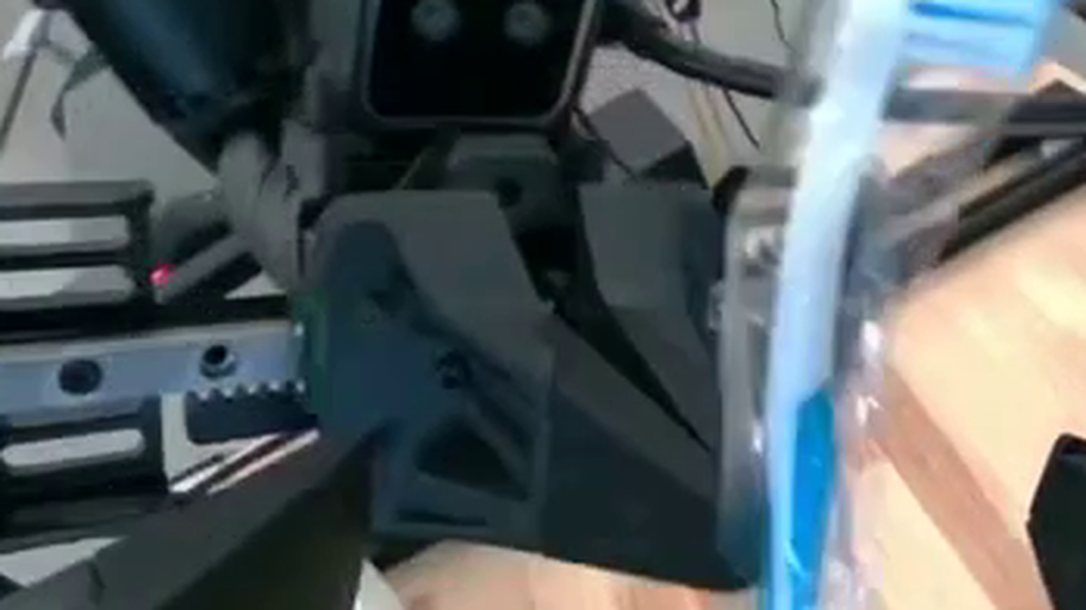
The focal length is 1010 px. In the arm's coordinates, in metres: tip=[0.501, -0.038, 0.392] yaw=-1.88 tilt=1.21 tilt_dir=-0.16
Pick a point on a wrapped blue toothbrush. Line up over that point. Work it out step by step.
Wrapped blue toothbrush: pixel (835, 331)
Where the gripper would land: (719, 501)
Offset right in the image ≈ 0.018 m
Offset up in the image ≈ -0.001 m
Image right, in the arm's axes = (cos(yaw), sin(yaw)) = (cos(-1.88), sin(-1.88)) = (-0.304, -0.953)
Image up, in the arm's axes = (-sin(yaw), cos(yaw)) = (0.953, -0.304)
Move = offset right × image right + offset up × image up = 0.018 × (-0.304, -0.953) + (-0.001) × (0.953, -0.304) = (-0.006, -0.017) m
New position = tip + move = (0.501, -0.038) + (-0.006, -0.017) = (0.495, -0.055) m
Length of the move = √((-0.006)² + (-0.017)²) = 0.018 m
Lined up to begin with (within 0.02 m)? 0.018 < 0.02, so yes
